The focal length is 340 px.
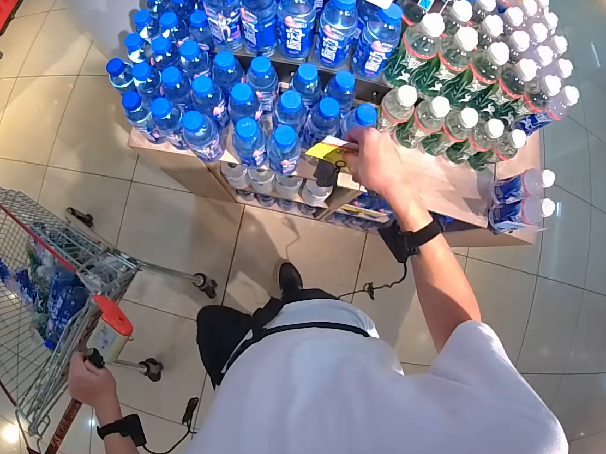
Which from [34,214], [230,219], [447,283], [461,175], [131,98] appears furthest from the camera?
[230,219]

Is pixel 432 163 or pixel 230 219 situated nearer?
pixel 432 163

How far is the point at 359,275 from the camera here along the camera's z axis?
59.21 inches

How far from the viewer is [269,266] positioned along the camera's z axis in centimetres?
149.8

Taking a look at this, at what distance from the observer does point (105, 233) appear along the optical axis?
1.439 m

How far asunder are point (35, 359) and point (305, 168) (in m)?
1.028

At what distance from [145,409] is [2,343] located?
73.6cm

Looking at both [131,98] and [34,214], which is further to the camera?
[34,214]

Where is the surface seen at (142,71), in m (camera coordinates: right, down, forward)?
(-0.316, -0.327, 0.578)

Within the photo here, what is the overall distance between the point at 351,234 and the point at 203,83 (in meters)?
1.083

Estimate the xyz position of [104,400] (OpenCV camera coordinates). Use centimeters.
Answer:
(-34.4, 31.9, 46.5)

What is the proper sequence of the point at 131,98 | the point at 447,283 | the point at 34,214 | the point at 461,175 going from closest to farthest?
1. the point at 447,283
2. the point at 131,98
3. the point at 461,175
4. the point at 34,214

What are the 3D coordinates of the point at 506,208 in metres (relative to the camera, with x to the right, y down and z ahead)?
(0.529, -0.047, 0.746)

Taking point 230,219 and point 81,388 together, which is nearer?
point 81,388

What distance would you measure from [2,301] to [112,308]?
30.01 inches

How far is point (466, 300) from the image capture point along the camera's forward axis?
439 millimetres

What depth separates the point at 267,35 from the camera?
587 mm

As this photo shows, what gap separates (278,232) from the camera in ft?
4.950

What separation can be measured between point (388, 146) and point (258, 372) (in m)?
0.373

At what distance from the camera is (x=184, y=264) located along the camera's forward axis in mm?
1468

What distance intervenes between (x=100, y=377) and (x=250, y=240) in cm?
103.6

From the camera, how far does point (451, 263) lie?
0.450 m

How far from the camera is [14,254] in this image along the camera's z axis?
0.933 metres
